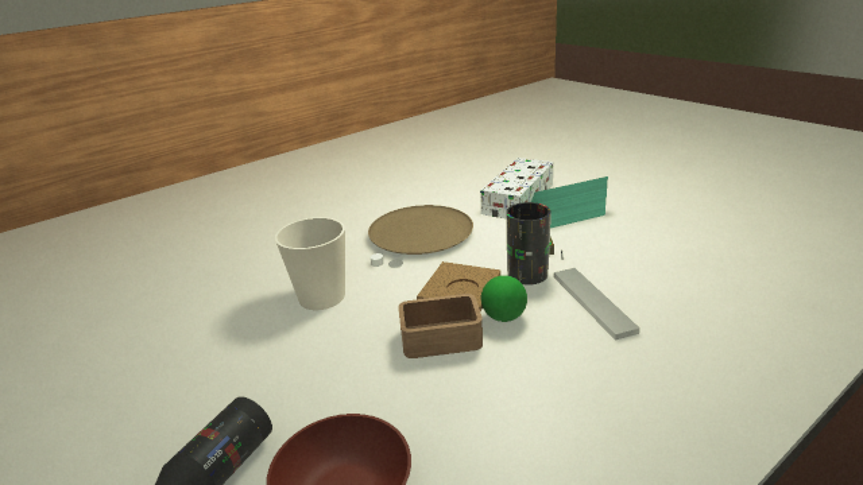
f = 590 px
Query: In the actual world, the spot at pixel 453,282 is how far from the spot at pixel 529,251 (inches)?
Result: about 4.4 inches
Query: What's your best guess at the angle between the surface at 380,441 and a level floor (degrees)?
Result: about 52°
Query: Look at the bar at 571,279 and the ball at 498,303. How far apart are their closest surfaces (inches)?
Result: about 2.9 inches
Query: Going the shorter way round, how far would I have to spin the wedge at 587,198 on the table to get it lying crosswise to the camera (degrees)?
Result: about 20°
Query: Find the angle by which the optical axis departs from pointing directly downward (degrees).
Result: about 62°
